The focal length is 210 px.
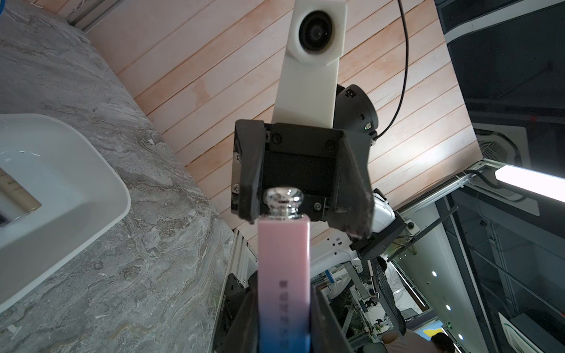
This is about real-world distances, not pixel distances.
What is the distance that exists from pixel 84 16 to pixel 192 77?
0.276 metres

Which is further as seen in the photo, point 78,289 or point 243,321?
point 78,289

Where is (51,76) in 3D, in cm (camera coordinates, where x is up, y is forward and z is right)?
(18.1, 41.7, -44.5)

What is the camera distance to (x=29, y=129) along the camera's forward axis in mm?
277

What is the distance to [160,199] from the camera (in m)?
0.514

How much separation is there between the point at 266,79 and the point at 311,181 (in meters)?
0.598

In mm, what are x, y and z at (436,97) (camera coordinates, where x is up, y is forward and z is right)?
(252, 735, 528)

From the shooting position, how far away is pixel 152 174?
539 millimetres

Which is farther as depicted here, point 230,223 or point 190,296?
point 230,223

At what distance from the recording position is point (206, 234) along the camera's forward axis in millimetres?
610

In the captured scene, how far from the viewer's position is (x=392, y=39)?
67.1 centimetres

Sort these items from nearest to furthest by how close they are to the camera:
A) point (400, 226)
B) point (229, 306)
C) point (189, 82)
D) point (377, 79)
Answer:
point (400, 226) < point (229, 306) < point (189, 82) < point (377, 79)

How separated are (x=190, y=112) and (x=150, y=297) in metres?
0.498

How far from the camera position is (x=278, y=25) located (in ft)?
2.097

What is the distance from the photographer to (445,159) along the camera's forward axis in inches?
31.64

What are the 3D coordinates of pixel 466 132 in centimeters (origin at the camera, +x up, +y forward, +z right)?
(15.2, 78.0, 67.0)

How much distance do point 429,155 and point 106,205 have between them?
94.4cm

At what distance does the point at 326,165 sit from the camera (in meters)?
0.158

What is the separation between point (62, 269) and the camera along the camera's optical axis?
0.279 metres

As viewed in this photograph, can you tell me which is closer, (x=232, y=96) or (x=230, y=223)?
(x=232, y=96)

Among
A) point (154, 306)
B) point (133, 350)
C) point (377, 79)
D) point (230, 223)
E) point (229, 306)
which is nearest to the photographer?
point (133, 350)

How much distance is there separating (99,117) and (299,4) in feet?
1.753

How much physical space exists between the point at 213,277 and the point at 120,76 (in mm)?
598
